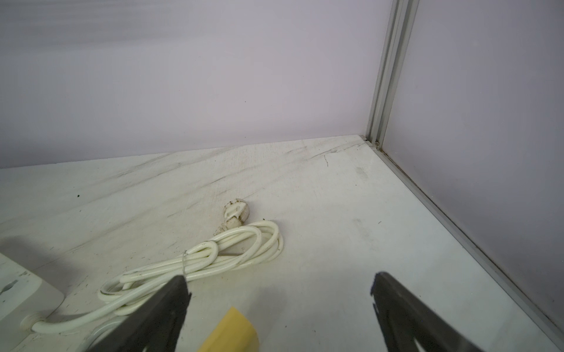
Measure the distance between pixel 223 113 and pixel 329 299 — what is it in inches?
15.17

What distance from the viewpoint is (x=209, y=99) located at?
425 mm

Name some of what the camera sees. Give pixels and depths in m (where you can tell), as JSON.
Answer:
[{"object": "white power strip", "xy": [18, 289]}, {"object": "yellow block", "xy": [232, 332], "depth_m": 0.142}, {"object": "coiled white cord", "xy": [213, 253]}]

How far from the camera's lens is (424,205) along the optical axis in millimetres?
293

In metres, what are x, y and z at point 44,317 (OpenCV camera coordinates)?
(-0.229, 0.131, 0.193)

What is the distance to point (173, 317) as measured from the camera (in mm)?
83

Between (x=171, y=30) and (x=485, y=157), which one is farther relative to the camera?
(x=171, y=30)

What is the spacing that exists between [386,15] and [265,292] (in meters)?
0.49

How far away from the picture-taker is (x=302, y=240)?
251mm

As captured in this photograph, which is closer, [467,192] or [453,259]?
[453,259]

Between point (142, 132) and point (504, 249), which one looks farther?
point (142, 132)

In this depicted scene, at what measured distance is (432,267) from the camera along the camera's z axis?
8.63 inches

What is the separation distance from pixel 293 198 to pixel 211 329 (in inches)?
7.24

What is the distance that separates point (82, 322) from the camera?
18.4 centimetres

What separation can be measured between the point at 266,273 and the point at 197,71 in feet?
1.23

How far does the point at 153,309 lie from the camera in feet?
0.24

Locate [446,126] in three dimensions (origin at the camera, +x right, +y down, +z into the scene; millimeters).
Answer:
(268, -70, 315)

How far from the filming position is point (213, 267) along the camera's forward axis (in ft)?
0.68
